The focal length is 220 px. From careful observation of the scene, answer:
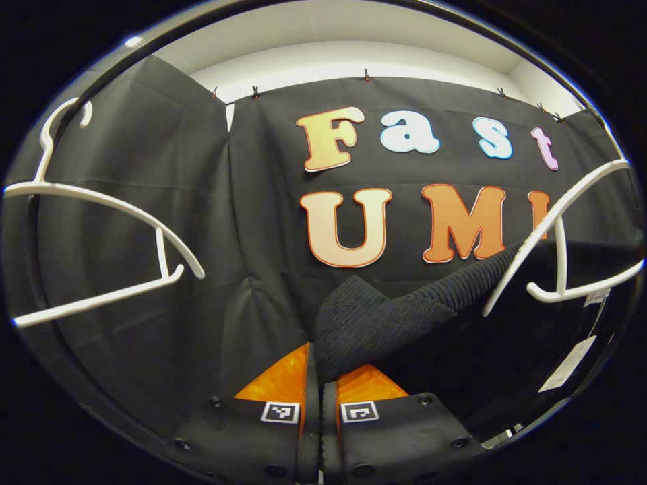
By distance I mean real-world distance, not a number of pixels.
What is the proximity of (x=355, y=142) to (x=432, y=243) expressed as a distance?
48.5 cm

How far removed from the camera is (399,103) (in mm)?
685

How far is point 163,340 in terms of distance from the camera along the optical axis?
15.10 inches

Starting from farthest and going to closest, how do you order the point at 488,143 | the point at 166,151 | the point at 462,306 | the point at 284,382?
the point at 488,143, the point at 166,151, the point at 462,306, the point at 284,382

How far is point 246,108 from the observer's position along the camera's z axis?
83.5cm

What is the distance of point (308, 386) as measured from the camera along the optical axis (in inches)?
3.13

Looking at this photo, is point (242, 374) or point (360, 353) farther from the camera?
point (242, 374)

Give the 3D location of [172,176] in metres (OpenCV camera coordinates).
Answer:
(-0.445, -0.224, 0.497)

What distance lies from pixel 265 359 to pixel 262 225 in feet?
2.02

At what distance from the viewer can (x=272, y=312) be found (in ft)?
2.64

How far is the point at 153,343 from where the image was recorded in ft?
1.15

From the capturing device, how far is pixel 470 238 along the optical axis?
60.0 cm

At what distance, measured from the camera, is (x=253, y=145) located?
80.1cm

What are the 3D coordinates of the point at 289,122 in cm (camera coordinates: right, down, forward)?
(-14.2, -57.8, 77.7)

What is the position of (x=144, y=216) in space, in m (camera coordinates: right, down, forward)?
(-0.159, -0.027, 0.142)

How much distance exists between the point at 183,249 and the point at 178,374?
0.53m

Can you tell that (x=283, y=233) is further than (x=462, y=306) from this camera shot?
Yes

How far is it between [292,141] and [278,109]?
10.11 inches

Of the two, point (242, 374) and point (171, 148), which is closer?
point (171, 148)

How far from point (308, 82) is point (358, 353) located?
3.981 feet

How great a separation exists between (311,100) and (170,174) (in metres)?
0.70

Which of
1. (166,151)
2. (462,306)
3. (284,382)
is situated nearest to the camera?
(284,382)

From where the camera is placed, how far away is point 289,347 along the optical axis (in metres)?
0.82
